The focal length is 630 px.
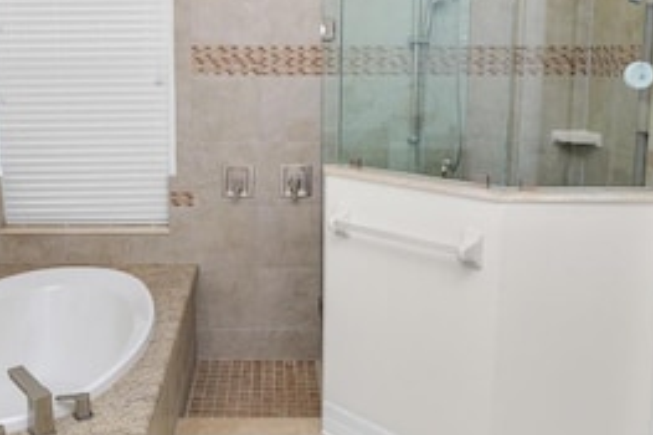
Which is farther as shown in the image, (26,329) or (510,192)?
(26,329)

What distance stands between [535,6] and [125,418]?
68.8 inches

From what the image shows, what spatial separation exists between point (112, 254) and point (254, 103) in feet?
3.25

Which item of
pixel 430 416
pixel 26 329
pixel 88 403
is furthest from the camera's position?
pixel 26 329

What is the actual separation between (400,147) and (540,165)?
1.52 feet

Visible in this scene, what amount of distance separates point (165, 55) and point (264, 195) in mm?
791

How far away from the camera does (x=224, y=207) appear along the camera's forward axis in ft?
9.74

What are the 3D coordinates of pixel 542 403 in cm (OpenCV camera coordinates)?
(65, 56, 209)

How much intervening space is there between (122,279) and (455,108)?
1.60 m

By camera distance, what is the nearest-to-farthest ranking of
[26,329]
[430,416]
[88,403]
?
[88,403]
[430,416]
[26,329]

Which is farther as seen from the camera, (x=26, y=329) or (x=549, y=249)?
(x=26, y=329)

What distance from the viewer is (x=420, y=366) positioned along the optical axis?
7.25ft

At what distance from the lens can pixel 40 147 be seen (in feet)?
9.34

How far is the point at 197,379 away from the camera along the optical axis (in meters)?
2.97

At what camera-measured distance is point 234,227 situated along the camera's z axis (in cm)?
299

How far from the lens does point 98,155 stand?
289cm

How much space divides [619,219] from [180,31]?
1.91 meters

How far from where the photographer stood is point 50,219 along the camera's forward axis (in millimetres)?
2937

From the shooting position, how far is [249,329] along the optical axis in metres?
3.11

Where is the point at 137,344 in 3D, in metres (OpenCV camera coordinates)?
(-0.67, 0.43, 2.21)

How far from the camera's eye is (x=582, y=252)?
197cm

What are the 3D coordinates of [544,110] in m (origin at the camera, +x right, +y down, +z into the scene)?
(0.67, -0.34, 2.02)
